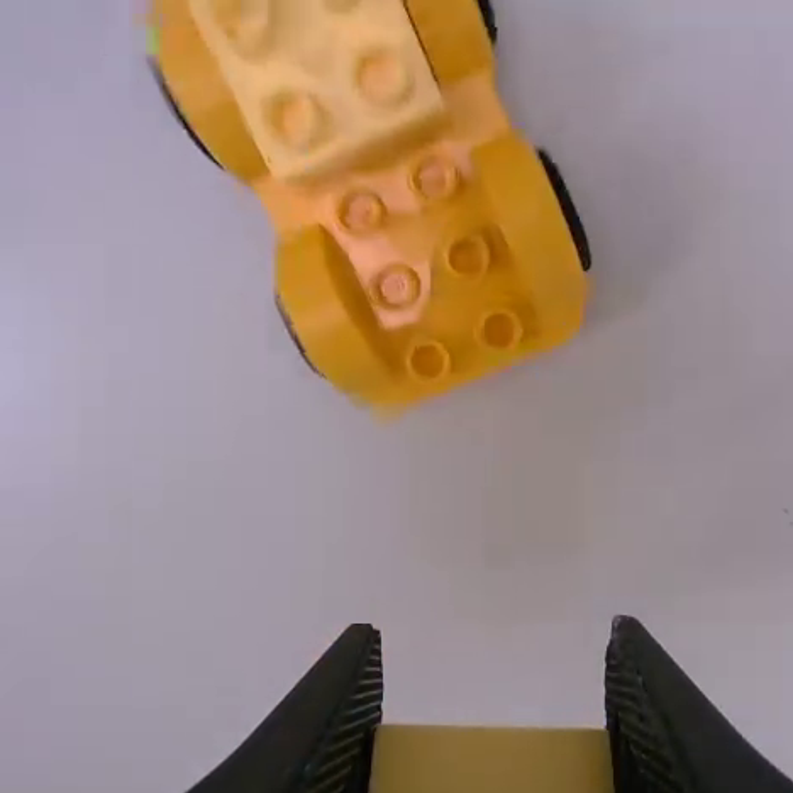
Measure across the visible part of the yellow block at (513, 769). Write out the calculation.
Actual size ≈ 3.1 cm
Endpoints: (371, 769), (610, 769)
Size in the image = 610 - 371 = 239 px
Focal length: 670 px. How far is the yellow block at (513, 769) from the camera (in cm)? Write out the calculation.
Distance from the camera = focal length · actual size / size in the image = 670 · 3.1 / 239 = 8.7 cm
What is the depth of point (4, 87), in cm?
13.9
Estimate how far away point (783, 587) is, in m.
0.17
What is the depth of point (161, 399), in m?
0.16
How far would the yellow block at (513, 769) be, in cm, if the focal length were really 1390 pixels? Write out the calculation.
Distance from the camera = focal length · actual size / size in the image = 1390 · 3.1 / 239 = 18.0 cm
